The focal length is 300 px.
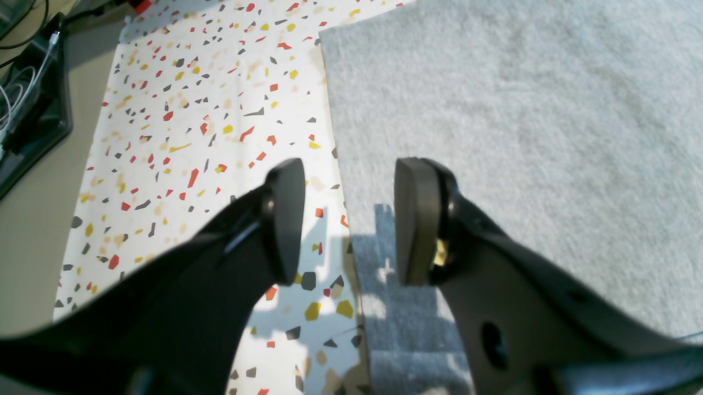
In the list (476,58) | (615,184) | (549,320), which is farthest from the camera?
(476,58)

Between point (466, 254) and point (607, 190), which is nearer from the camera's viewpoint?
point (466, 254)

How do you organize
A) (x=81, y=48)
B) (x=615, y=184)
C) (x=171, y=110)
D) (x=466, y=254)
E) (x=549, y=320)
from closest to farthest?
(x=549, y=320)
(x=466, y=254)
(x=615, y=184)
(x=171, y=110)
(x=81, y=48)

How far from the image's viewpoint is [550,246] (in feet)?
0.60

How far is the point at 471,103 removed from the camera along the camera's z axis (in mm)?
237

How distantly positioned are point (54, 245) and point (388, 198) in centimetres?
37.5

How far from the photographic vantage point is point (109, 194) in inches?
12.88

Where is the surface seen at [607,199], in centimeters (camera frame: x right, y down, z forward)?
(15.4, -0.1, 18.3)

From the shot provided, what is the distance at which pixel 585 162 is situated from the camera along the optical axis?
0.19m

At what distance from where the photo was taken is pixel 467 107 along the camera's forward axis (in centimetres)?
23.7

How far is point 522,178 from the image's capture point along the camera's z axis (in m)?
0.20

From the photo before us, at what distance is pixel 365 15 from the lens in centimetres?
30.7

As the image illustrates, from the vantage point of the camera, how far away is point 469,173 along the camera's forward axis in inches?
8.52

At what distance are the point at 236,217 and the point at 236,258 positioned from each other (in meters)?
0.01

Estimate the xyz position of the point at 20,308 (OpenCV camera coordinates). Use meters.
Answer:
(-0.354, 0.114, 0.305)

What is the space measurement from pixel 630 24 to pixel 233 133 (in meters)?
0.35

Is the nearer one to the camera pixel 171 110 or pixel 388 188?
pixel 388 188

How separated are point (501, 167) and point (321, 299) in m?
0.16

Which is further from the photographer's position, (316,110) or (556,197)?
(316,110)

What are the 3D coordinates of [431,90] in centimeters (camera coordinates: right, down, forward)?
(6.3, -9.4, 25.3)

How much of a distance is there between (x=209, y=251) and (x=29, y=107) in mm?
561

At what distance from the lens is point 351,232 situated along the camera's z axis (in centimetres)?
23.0

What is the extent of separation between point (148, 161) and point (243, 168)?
0.433 ft
